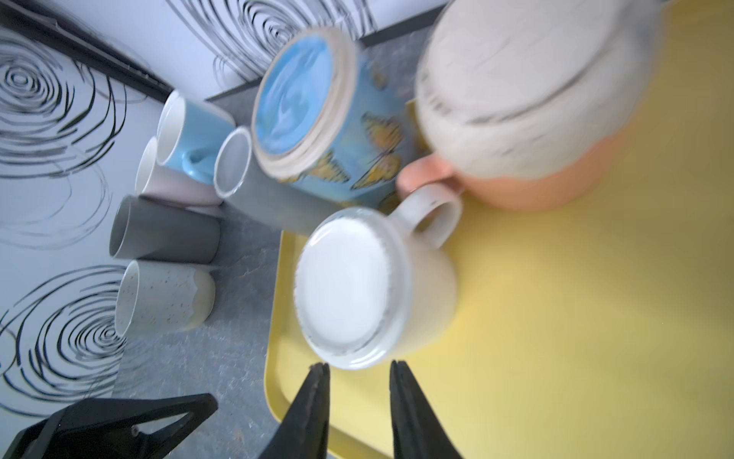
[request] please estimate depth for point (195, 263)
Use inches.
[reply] 15.6 in
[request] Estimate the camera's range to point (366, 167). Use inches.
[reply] 5.8 in
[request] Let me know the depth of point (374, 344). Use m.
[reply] 0.120 m
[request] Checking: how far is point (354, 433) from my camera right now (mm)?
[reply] 205 mm
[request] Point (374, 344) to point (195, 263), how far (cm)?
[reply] 37.8 cm
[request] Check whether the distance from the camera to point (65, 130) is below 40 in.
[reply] yes
